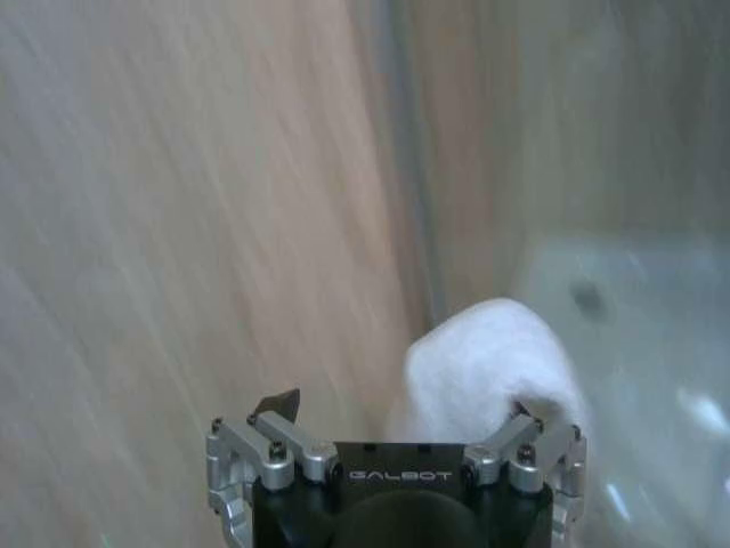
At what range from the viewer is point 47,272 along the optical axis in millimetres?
211

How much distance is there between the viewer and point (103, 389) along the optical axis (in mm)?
238

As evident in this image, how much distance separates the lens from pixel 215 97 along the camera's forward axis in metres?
0.288

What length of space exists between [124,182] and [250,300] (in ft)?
0.392

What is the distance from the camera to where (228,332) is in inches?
12.29

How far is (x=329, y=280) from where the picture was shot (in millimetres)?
411

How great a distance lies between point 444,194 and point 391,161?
0.076m

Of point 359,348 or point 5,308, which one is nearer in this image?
point 5,308

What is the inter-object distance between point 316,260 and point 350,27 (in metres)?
0.201

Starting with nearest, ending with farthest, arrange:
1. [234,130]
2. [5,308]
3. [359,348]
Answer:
[5,308], [234,130], [359,348]

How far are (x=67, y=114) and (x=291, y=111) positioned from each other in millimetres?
177

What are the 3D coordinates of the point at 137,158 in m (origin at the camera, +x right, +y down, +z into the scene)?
(-0.156, -0.060, 0.246)

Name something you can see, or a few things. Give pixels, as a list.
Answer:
- towel [491,364]

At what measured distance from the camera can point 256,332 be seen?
0.335m

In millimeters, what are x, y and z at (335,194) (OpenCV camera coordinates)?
(-38, -69, 411)

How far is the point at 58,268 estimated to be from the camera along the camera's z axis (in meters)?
0.216

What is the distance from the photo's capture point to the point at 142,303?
254 millimetres

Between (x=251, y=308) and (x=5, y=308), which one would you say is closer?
(x=5, y=308)
